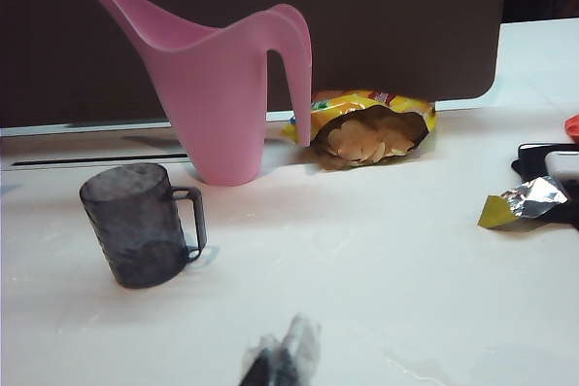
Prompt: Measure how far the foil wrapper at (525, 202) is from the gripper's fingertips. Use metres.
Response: 0.415 metres

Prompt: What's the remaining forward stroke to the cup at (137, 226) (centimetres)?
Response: 25.1 centimetres

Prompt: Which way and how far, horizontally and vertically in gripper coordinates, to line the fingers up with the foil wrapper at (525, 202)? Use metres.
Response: right: 0.213 metres, down: 0.167 metres

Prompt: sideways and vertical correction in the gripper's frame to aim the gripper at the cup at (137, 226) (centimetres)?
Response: left: 15.5 centimetres, down: 15.4 centimetres

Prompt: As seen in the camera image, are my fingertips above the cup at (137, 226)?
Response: no

